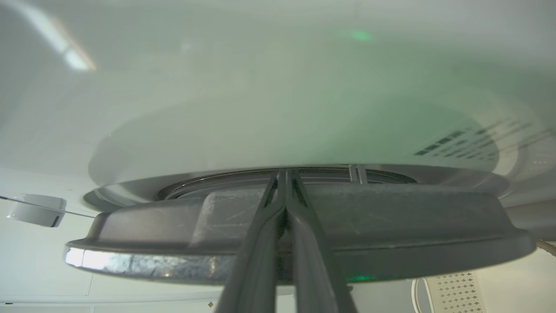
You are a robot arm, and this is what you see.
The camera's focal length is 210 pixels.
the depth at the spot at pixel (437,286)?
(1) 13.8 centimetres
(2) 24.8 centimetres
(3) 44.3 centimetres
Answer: (3)
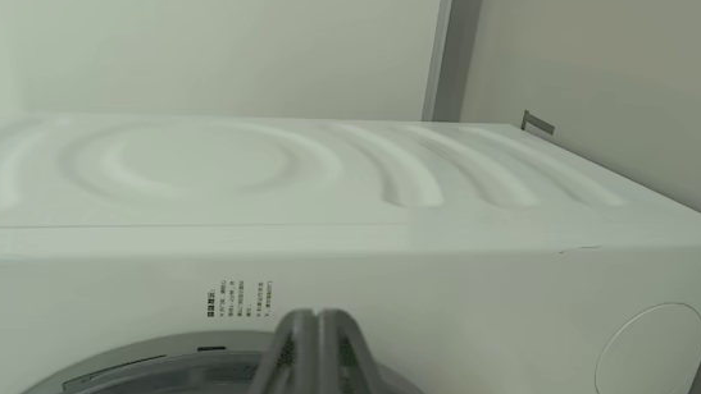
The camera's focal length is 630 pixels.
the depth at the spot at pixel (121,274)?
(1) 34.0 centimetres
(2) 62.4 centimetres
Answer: (1)
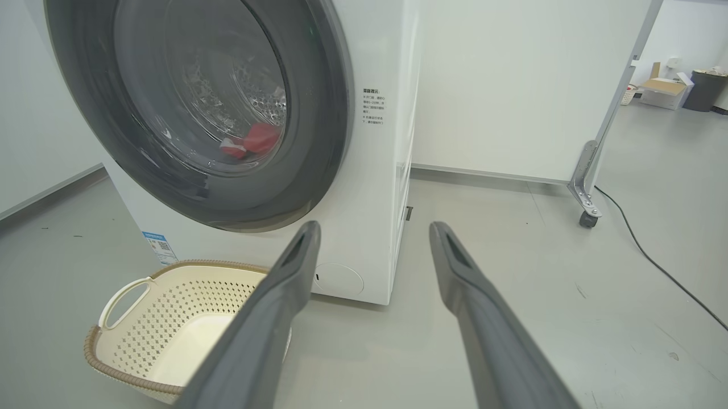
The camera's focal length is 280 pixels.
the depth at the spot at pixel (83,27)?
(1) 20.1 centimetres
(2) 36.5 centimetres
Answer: (2)
